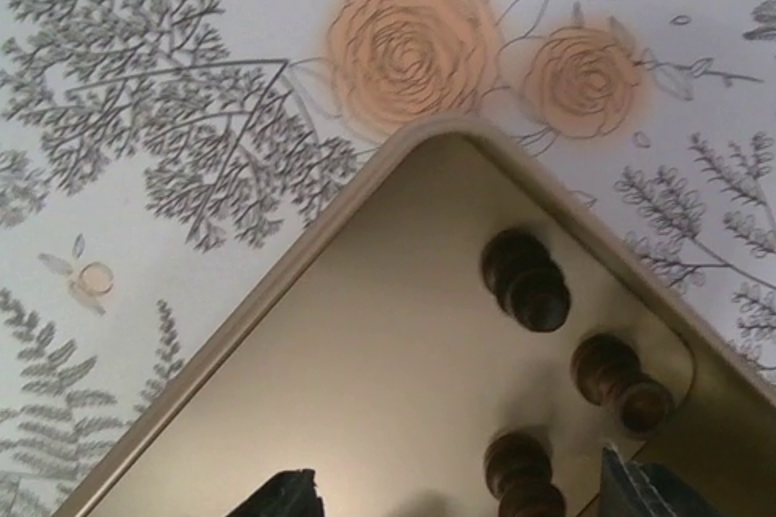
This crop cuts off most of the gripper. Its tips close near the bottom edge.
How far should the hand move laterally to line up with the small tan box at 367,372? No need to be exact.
27 millimeters left
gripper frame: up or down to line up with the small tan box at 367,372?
down
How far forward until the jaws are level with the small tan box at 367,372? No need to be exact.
68 millimeters
